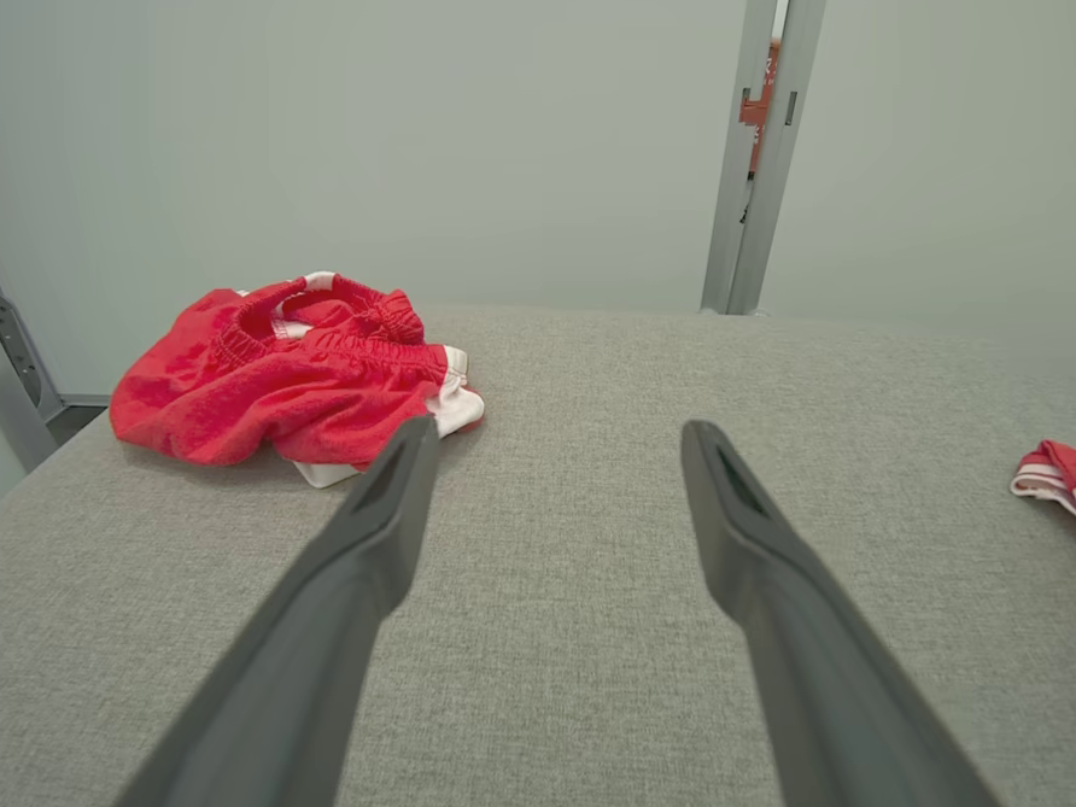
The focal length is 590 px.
Would a small pan to the right move the red fabric at x=233, y=387 closer to the edge of the picture?
yes
Turning the camera which way, left or right, would fail to move the red fabric at x=233, y=387 toward the centre of the frame?
right
